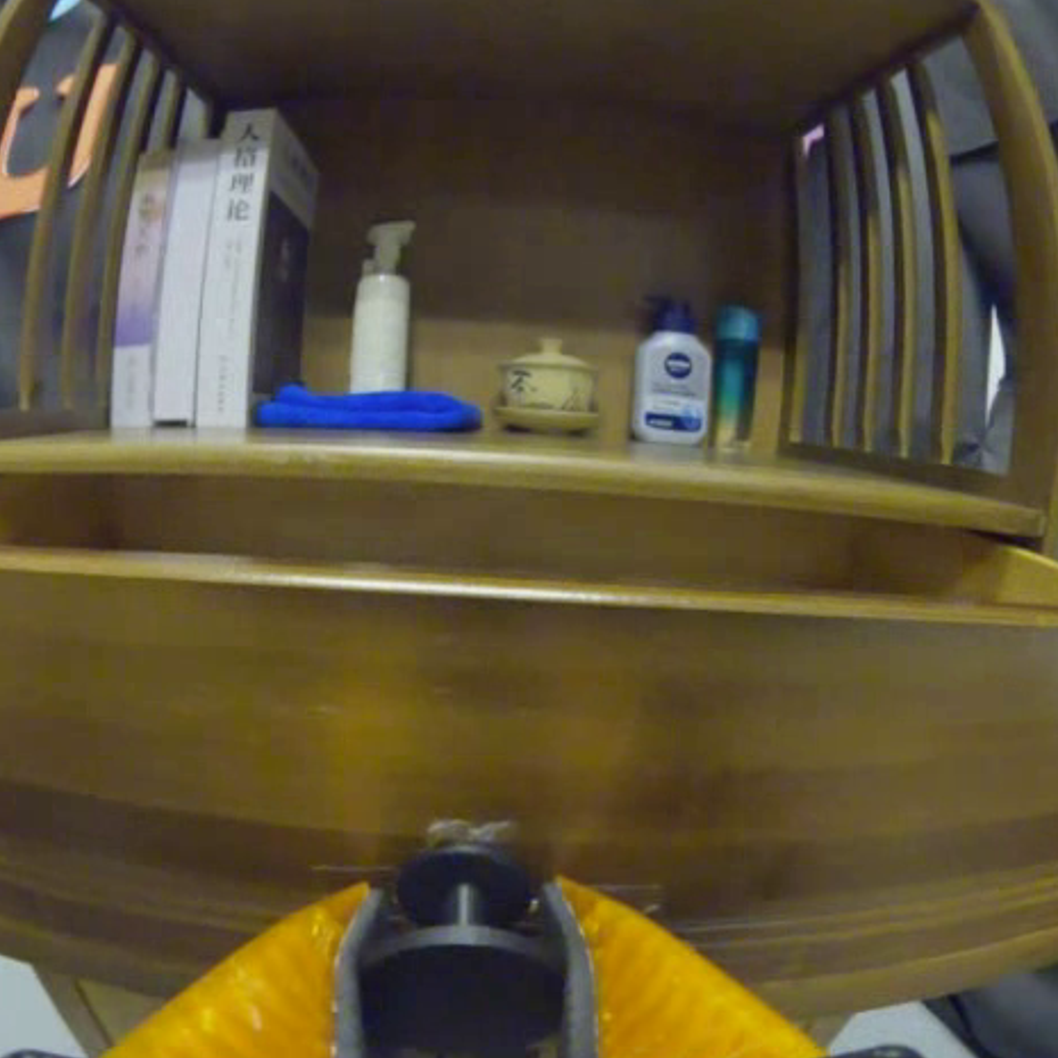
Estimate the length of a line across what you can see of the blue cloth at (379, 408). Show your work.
Physical size ≈ 14.7 cm
Edges: (258, 405), (479, 412)
Size in the image = √((479 − 258)² + (412 − 405)²) = 221 px
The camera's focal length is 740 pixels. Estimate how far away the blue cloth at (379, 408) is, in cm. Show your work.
Depth = focal length × physical size / size in the image = 740 × 14.7 / 221 = 49.2 cm
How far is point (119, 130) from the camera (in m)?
0.36
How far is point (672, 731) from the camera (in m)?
0.14
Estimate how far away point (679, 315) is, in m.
0.54
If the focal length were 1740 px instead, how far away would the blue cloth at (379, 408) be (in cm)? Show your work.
Depth = focal length × physical size / size in the image = 1740 × 14.7 / 221 = 115.7 cm
